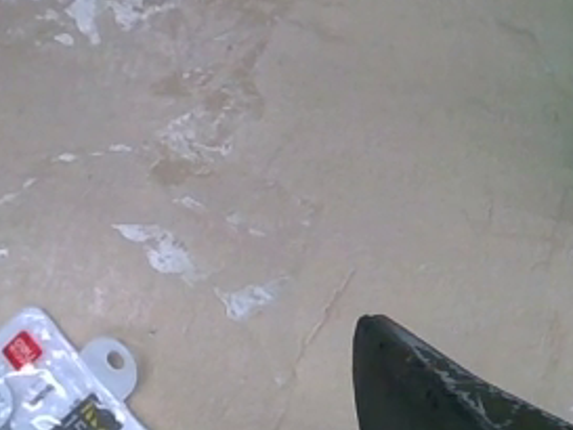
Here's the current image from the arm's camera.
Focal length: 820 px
Tell me how far into the scene the spot at <351, 321> sits, measured from the camera. -> Approx. 333 millimetres
the camera and the spot at <427, 191> more than 700 millimetres apart? -> No
How far is the spot at <351, 321> from the spot at <399, 376>? -> Approx. 214 millimetres
Estimate the camera's range to the spot at <385, 407>. -> Approx. 128 millimetres
camera to the spot at <313, 286> distance pls -> Approx. 335 millimetres
